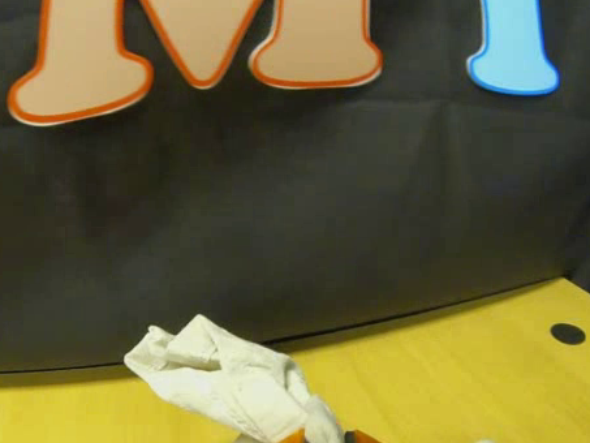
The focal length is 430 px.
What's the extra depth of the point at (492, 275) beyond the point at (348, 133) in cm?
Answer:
Approximately 13.8cm.
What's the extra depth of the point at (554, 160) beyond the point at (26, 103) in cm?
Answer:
Approximately 20.1cm.
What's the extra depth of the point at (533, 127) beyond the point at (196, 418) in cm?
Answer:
Approximately 7.5cm.
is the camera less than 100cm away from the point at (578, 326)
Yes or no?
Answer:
Yes.
